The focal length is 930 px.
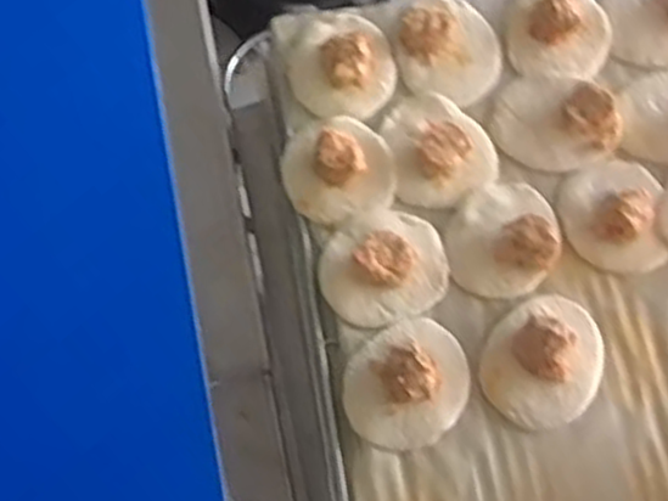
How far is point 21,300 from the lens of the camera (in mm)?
896

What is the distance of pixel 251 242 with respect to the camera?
0.805 meters

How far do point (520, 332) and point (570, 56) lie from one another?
10.40 inches

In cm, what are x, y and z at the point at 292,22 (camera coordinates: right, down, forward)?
(-3.7, -20.2, 82.1)

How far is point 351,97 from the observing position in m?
0.786

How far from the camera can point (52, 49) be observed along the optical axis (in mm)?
932

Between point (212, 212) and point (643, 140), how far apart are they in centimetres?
37.0

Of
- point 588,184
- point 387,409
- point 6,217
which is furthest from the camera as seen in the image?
point 6,217

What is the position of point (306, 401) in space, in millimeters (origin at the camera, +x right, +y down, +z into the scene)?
(-23, 124, 760)

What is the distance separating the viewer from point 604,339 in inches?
28.65

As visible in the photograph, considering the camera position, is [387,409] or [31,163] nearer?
[387,409]

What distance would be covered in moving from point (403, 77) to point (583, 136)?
161mm

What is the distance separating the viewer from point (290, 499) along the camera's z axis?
0.700 metres

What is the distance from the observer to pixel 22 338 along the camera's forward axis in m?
0.887

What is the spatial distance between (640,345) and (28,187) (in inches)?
23.51

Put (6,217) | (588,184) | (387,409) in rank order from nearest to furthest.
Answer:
(387,409)
(588,184)
(6,217)

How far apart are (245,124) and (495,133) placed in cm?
22.5

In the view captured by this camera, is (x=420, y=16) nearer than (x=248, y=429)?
No

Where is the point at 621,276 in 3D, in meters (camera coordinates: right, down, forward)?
(0.229, 0.021, 0.740)

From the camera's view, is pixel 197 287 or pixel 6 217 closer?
pixel 197 287

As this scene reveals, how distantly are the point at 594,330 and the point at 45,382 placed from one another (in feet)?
1.676

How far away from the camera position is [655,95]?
798mm

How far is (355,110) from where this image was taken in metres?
0.787
